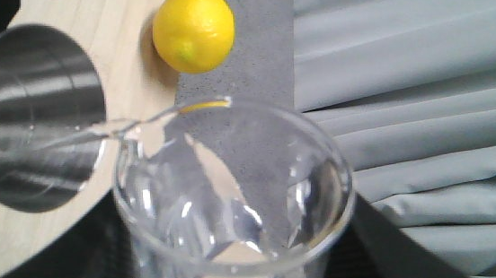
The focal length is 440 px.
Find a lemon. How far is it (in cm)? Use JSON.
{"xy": [193, 22], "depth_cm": 32.3}
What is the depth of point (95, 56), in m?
0.30
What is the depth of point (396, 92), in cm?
64.9
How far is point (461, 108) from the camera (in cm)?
55.9
